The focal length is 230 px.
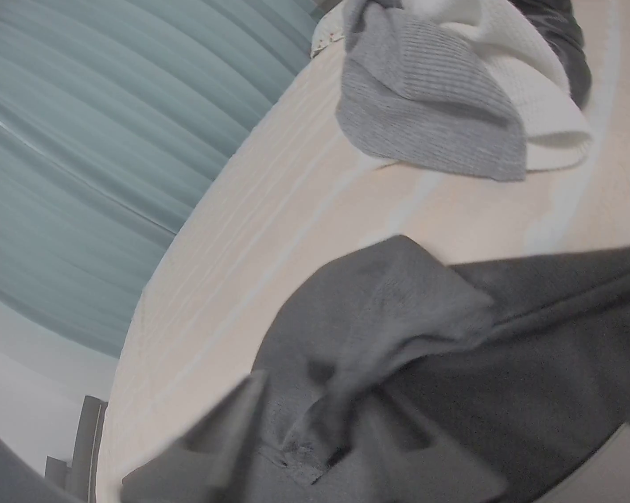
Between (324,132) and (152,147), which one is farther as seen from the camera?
(152,147)

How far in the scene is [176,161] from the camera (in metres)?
1.11

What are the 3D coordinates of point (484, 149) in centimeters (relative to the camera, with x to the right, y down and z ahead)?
(8.5, -5.0, 9.4)

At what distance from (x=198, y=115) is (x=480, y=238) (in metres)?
1.37

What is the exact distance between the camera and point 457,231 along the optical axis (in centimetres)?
10.6

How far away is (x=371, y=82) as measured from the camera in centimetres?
13.4

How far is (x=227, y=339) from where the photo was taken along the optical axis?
0.21 m

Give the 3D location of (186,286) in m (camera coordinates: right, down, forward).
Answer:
(-0.252, 0.068, 0.410)

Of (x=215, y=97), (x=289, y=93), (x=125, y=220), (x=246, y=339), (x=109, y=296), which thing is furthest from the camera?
(x=109, y=296)

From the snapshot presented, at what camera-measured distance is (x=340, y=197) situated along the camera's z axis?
7.48 inches

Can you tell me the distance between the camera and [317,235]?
185 millimetres

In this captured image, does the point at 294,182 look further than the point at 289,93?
No

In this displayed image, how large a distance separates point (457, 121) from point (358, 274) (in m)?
0.10

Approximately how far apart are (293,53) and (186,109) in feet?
2.14

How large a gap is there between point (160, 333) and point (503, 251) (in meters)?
0.55

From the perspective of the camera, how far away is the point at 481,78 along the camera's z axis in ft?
0.26

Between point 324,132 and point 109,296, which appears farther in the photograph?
point 109,296

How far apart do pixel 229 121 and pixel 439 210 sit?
4.307ft

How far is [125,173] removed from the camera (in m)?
1.02

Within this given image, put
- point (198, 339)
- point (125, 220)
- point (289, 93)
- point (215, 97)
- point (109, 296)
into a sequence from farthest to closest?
1. point (109, 296)
2. point (125, 220)
3. point (215, 97)
4. point (289, 93)
5. point (198, 339)

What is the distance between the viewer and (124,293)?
139.4 cm

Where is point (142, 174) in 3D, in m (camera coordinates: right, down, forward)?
(-0.980, -0.443, 1.068)

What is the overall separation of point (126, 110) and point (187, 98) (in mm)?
346
